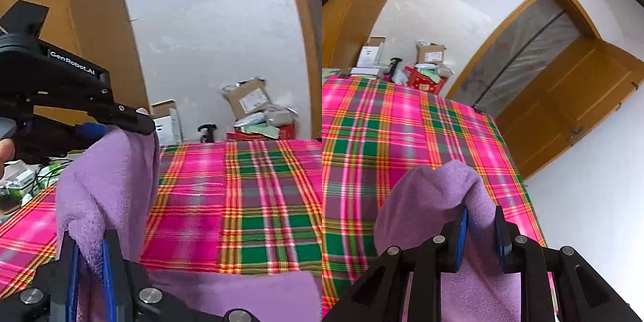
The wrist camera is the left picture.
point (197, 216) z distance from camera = 0.465 metres
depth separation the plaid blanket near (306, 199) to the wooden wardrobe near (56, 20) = 0.661 metres
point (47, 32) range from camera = 1.157 metres
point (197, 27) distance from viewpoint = 1.465 metres
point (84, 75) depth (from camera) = 0.182 metres
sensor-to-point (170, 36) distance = 1.542 metres
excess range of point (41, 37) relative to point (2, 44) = 1.035 metres
